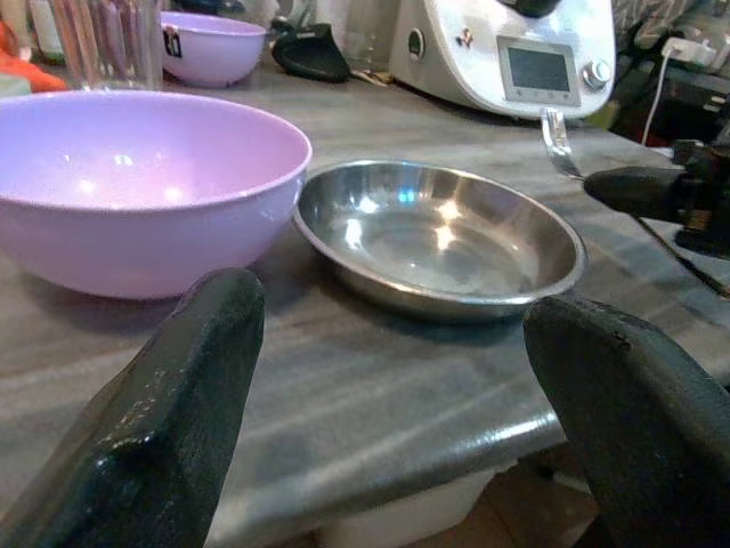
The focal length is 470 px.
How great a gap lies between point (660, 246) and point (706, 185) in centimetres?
9.8

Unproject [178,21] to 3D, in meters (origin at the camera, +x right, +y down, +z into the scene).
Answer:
(-0.219, -0.291, 0.532)

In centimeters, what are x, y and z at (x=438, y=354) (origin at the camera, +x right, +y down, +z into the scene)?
(3.0, 3.5, 19.7)

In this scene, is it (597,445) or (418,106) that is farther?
(418,106)

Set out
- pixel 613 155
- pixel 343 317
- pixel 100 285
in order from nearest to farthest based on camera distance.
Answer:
pixel 100 285 < pixel 343 317 < pixel 613 155

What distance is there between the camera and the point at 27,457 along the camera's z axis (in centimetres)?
13.5

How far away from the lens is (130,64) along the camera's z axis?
1.138ft

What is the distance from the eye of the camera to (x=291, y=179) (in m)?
0.177

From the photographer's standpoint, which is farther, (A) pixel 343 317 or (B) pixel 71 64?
(B) pixel 71 64

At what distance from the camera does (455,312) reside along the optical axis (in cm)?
19.7

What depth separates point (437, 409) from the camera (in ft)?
0.567

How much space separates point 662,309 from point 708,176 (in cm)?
7.4

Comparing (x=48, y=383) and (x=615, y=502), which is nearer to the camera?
(x=615, y=502)

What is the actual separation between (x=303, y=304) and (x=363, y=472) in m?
0.086

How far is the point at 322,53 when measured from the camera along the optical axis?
0.638 metres

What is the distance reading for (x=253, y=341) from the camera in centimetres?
9.2

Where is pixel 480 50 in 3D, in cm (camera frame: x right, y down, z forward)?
(13.7, -26.7, 55.4)

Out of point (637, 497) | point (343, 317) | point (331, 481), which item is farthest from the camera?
point (343, 317)

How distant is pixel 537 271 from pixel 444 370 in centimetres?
10.1

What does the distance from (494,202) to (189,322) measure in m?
0.250

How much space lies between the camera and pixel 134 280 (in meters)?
0.165

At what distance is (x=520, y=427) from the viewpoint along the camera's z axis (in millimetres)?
171

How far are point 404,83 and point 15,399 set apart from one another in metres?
0.660
